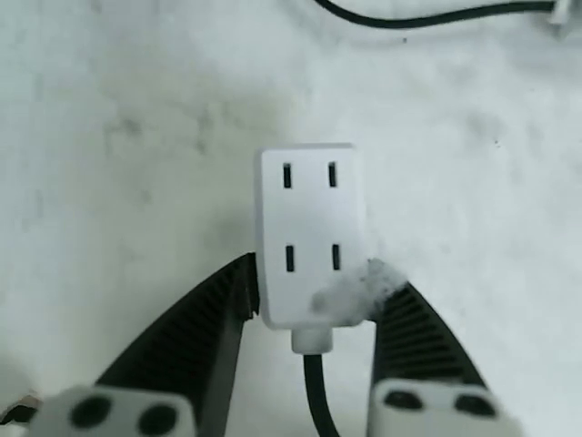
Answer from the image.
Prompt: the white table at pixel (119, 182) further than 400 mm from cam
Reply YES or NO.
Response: NO

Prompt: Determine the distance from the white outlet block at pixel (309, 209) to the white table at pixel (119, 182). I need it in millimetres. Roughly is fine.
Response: roughly 121 mm

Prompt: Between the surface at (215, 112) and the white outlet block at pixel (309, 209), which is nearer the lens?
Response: the white outlet block at pixel (309, 209)

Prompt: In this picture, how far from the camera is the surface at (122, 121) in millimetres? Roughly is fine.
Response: roughly 191 mm

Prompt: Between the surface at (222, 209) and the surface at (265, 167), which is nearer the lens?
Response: the surface at (265, 167)

